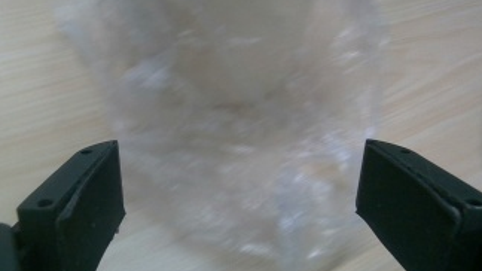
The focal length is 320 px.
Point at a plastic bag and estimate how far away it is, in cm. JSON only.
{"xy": [228, 45], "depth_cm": 25.5}
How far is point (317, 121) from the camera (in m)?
0.21
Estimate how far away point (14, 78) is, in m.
0.23
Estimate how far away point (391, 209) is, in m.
0.08
